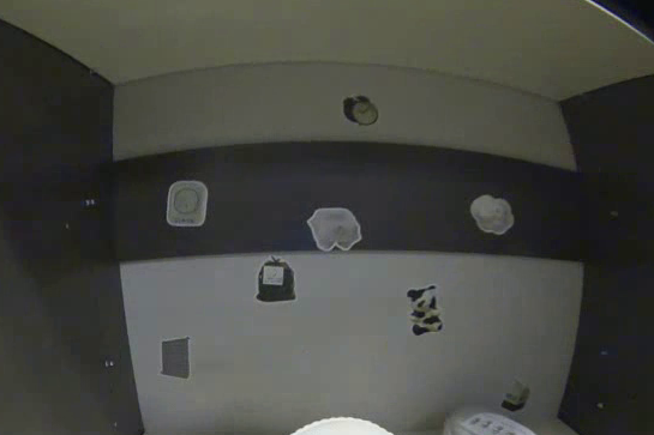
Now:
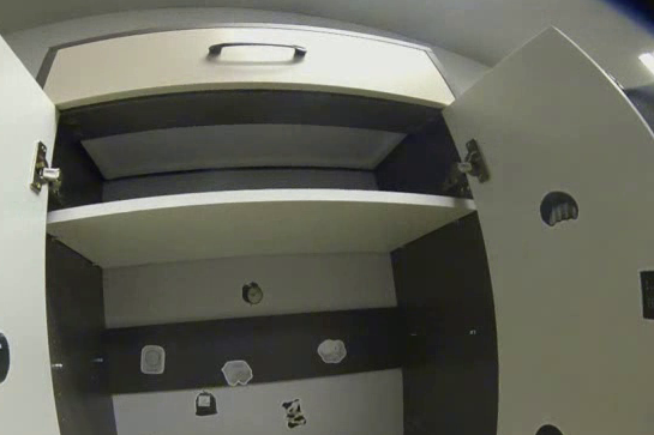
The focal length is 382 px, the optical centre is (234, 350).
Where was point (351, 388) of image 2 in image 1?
[509, 281]
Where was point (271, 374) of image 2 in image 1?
[390, 238]
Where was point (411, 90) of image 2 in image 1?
out of view
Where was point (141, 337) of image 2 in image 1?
[167, 167]
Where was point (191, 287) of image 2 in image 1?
[256, 91]
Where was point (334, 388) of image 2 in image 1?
[485, 277]
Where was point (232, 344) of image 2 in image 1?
[325, 183]
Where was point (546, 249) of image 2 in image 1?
out of view
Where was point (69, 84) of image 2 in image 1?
out of view
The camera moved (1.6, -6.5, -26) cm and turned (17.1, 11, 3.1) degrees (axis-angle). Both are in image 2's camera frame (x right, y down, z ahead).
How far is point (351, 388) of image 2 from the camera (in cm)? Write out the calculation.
Match in image 1: (509, 281)
Lens distortion: too large to triangulate
Depth ≈ 62.4 cm
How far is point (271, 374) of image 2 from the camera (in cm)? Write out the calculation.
Match in image 1: (390, 238)
Lens distortion: too large to triangulate
Depth ≈ 61.9 cm
